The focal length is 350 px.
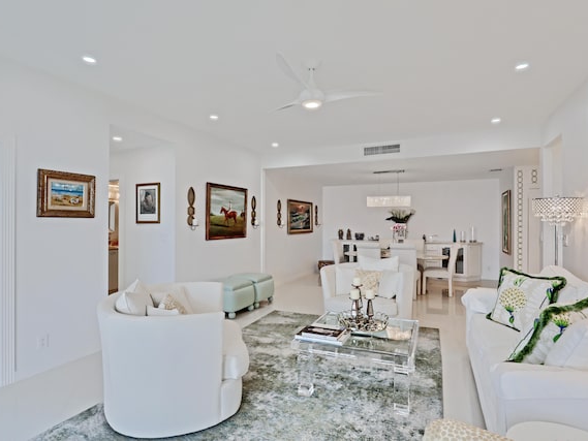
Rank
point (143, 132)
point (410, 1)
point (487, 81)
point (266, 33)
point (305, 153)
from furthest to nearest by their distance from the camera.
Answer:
point (305, 153) > point (143, 132) > point (487, 81) > point (266, 33) > point (410, 1)

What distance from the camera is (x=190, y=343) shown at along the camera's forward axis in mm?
2089

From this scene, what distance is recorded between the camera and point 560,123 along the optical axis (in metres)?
3.77

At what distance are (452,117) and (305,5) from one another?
2.88 meters

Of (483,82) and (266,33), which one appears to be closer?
(266,33)

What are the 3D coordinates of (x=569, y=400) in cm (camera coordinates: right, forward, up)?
(114, 141, -74)

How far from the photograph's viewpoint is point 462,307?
5.27 meters

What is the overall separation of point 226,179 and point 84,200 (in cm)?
244

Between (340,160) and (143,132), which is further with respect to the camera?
(340,160)

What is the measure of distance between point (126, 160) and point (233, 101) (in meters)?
2.30

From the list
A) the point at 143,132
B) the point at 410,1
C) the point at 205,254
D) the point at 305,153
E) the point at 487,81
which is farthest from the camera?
the point at 305,153

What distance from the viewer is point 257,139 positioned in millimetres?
5543

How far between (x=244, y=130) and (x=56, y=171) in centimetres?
245

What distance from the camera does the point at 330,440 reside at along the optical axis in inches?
81.4

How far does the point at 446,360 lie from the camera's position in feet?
10.6

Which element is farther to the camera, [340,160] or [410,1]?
[340,160]

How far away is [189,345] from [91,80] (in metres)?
2.70

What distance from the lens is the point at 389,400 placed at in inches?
99.6

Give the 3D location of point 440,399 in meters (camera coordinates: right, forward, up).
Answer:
(1.08, 2.53, -1.31)

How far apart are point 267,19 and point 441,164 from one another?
459 centimetres

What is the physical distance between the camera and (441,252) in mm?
7629

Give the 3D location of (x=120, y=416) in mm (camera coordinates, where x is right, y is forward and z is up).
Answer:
(-1054, 2135, -1193)

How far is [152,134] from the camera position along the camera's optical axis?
431cm
